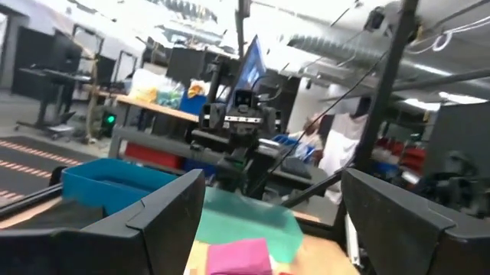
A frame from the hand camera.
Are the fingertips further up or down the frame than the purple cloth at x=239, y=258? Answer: The fingertips are further up in the frame.
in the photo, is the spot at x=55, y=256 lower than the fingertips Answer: Yes.
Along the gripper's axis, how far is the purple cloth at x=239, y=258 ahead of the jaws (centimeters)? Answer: Around 24.9 centimeters to go.
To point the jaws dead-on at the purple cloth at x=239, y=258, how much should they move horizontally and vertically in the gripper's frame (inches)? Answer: Shift 1.0 inches left and 11.7 inches down.
